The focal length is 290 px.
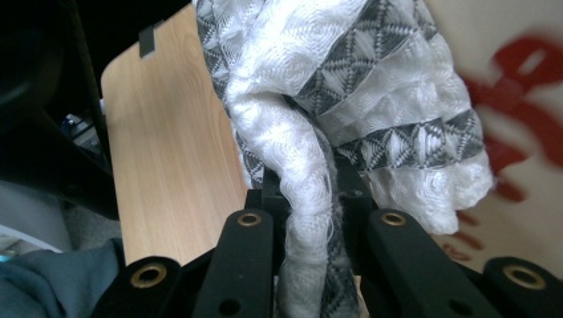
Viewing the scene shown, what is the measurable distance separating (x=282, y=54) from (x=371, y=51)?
0.022m

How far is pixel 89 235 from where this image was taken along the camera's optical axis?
112.4 cm

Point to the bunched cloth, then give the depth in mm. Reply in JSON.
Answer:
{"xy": [345, 85], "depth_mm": 75}

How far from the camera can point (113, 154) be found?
0.957 ft

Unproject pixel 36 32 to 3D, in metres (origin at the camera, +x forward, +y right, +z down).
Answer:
(0.233, -0.198, -0.103)

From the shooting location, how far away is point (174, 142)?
0.873ft

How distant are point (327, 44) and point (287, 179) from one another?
3.5 cm

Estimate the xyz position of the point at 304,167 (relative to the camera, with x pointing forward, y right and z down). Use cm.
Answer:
(7.4, 0.6, 0.2)

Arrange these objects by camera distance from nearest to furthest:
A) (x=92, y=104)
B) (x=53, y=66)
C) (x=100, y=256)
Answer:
(x=53, y=66) < (x=100, y=256) < (x=92, y=104)

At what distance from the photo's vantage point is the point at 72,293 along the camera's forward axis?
239 millimetres

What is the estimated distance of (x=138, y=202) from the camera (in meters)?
0.254

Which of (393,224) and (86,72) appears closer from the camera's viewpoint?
(393,224)

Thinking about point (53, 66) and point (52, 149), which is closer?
point (53, 66)

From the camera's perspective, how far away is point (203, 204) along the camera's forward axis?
0.229 meters

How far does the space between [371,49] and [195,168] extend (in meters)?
0.201

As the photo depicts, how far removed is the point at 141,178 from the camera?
26.5cm

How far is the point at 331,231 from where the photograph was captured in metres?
0.074

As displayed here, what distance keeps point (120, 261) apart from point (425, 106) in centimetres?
27.6
